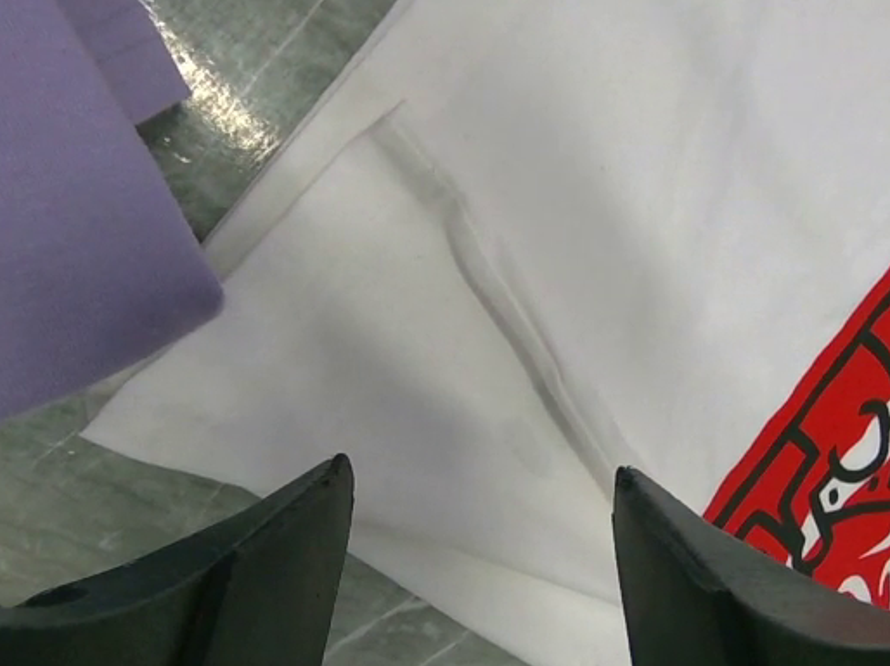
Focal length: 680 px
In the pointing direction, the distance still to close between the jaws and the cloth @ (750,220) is 5.6in.
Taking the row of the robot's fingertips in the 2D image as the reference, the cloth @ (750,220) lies above it.
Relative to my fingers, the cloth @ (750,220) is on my right.
